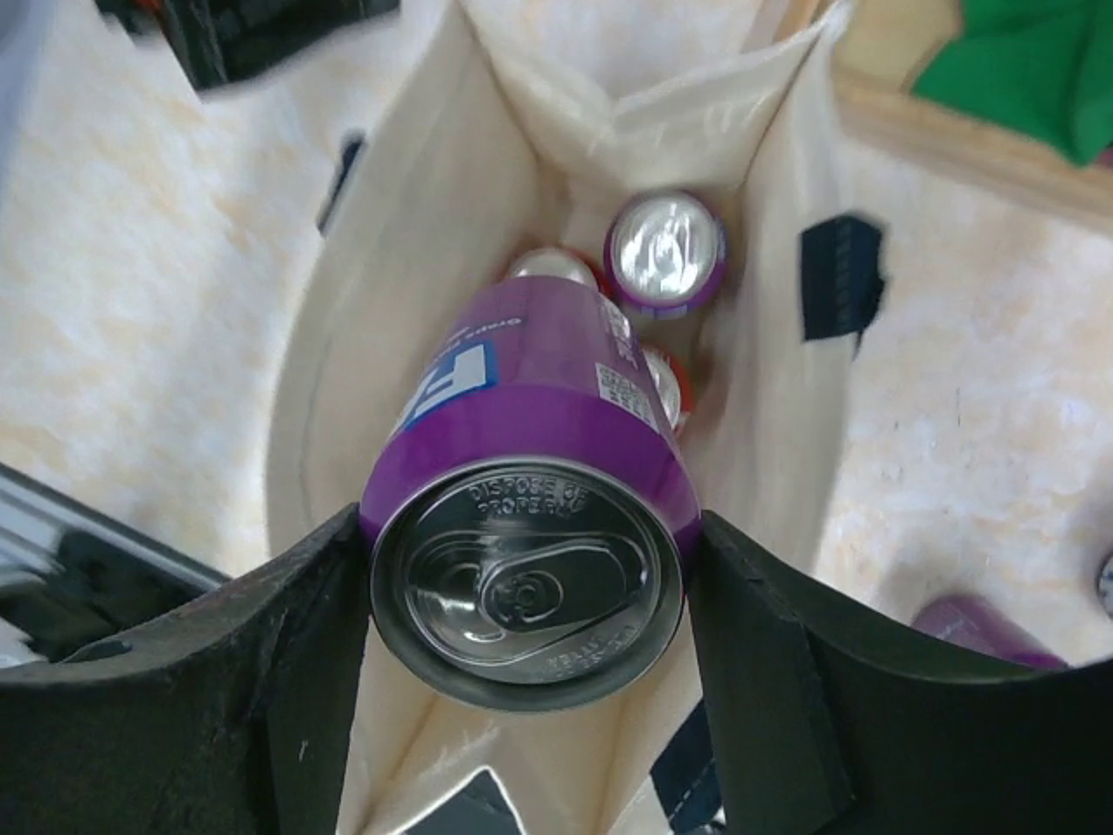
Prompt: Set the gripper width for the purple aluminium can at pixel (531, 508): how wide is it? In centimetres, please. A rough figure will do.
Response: Around 6 cm across.

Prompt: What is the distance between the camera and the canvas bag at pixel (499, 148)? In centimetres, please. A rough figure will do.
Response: 30 cm or so.

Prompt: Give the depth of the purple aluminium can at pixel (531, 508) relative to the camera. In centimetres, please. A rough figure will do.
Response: I'd estimate 11 cm.

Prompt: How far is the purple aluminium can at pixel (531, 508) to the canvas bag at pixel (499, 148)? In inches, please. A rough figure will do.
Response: roughly 9 in

